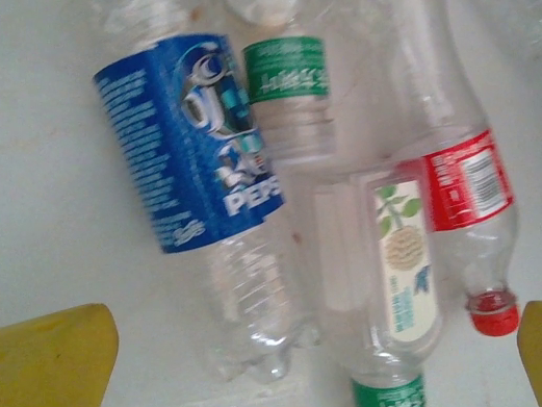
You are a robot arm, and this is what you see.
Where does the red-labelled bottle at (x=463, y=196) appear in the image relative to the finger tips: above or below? above
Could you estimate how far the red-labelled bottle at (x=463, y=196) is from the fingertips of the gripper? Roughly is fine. 152 millimetres
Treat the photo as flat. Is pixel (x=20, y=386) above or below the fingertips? below
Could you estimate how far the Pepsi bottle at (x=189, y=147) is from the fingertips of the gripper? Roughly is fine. 86 millimetres
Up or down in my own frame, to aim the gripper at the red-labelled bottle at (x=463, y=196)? down
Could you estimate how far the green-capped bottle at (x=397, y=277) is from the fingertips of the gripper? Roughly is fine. 109 millimetres
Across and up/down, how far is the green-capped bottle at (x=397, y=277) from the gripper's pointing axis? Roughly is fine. right 40 millimetres, down 57 millimetres
